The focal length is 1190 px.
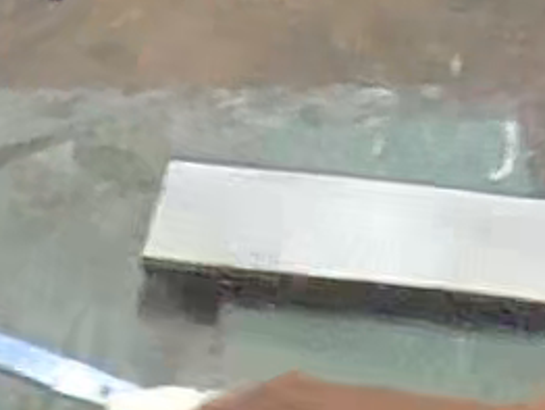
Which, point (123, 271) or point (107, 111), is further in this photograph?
point (107, 111)

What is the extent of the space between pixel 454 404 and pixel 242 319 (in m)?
0.207

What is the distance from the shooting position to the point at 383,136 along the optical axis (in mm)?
719

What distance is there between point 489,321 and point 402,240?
64 mm

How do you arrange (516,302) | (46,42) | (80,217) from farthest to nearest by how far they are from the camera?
(46,42) → (80,217) → (516,302)

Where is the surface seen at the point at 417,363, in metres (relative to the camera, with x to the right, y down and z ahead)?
(0.076, 0.083, 0.617)

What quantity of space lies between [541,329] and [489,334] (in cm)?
2.8

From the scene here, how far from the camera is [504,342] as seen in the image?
0.612 m

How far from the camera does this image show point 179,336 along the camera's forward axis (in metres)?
0.626

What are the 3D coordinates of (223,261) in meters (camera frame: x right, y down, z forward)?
(-0.025, 0.029, 0.625)

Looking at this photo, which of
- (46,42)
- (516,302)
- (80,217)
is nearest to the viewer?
(516,302)

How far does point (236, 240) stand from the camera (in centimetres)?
63.2

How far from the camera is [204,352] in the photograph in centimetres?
62.2

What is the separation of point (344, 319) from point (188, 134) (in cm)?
16.8

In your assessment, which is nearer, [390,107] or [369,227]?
[369,227]

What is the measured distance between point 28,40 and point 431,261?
4.710 feet

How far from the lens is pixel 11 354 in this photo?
0.613 meters

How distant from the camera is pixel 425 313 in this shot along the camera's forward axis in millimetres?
617

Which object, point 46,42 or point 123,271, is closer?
point 123,271

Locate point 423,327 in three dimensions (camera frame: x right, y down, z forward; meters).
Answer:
(0.079, 0.064, 0.617)

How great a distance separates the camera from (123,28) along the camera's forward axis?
2041 mm

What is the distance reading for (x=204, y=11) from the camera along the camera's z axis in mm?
2117
